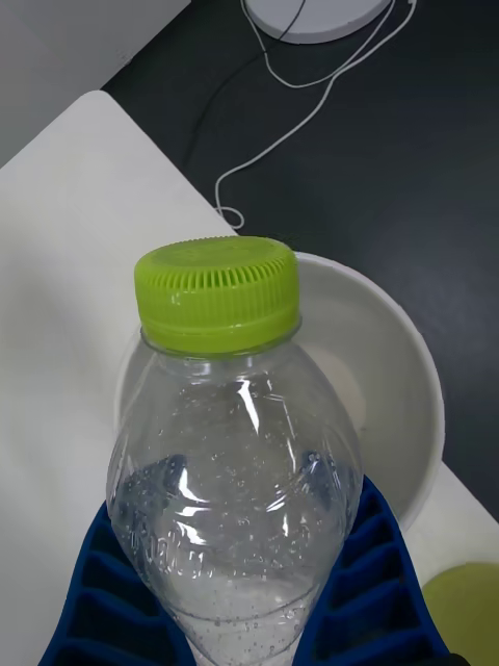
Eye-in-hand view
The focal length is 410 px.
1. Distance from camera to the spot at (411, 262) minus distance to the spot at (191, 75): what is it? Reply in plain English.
I'd say -0.32 m.
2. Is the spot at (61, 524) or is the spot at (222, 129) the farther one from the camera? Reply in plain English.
The more distant is the spot at (222, 129).
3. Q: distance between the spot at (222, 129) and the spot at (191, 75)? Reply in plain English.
They're about 0.29 m apart.
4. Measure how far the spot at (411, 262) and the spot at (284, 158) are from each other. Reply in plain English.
Roughly 0.55 m.
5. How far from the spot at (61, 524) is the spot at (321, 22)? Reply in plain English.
Looks like 1.67 m.
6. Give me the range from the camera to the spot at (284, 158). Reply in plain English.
I'd say 1.37 m.
